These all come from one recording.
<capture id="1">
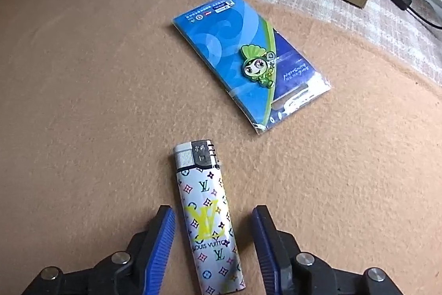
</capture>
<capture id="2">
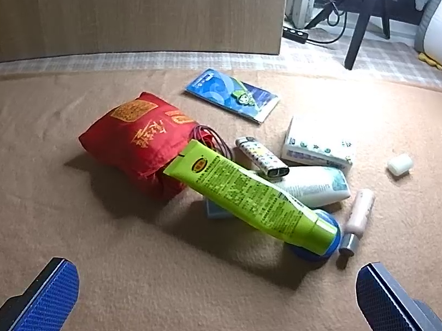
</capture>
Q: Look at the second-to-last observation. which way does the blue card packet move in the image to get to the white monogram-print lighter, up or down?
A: down
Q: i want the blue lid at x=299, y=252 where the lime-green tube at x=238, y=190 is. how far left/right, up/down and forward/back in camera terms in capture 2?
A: left 5.4 cm, up 5.5 cm, forward 0.1 cm
